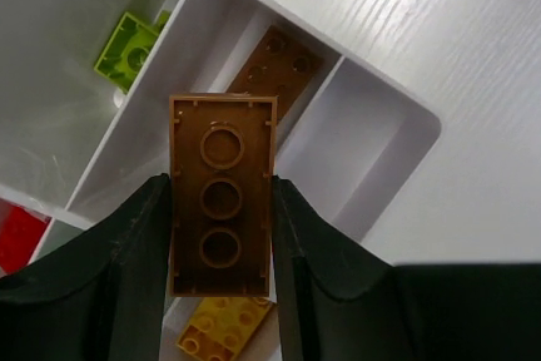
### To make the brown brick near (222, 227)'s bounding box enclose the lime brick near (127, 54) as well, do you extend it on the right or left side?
left

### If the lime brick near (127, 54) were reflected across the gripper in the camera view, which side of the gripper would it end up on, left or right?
right

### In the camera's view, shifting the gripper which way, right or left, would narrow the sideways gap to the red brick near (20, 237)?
left

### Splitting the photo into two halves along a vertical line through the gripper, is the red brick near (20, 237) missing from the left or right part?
right

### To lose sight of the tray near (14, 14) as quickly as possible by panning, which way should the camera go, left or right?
right

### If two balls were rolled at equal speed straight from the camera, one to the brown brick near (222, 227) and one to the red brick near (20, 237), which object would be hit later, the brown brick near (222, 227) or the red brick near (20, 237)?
the red brick

